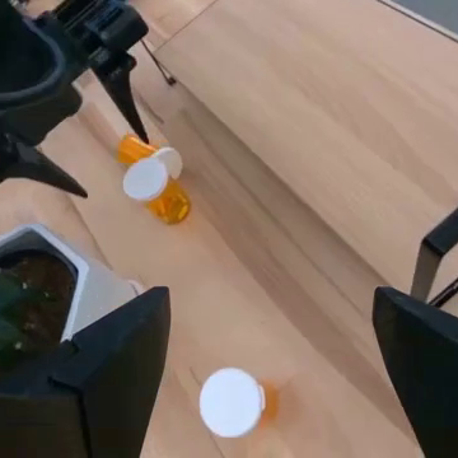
Does the white angular pot at 103,291 lie to the right of the gripper in the frame?
No.
Which lateral side of the fingertips, as seen in the photo, is the round white cap at 145,177 on?
Left.
Which direction on screen, down or up, brings the round white cap at 145,177 to the white angular pot at 103,291?
Down.
Will moving the gripper forward by 10 cm overshoot the round white cap at 145,177 at the fingertips?
No.
